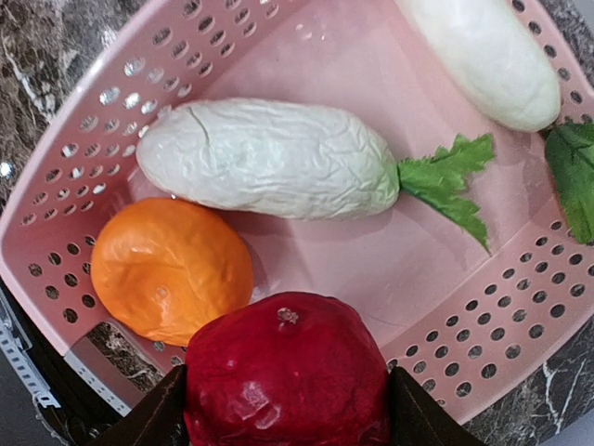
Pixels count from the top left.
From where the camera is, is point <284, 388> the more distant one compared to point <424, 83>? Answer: no
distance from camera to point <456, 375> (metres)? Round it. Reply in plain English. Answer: Depth: 0.13 m.
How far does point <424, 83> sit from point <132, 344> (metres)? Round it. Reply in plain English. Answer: Straight line: 0.22 m.
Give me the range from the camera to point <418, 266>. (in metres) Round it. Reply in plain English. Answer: About 0.18 m.
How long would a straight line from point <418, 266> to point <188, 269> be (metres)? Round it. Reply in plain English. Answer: Roughly 0.13 m in a straight line.
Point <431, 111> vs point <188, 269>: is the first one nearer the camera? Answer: no
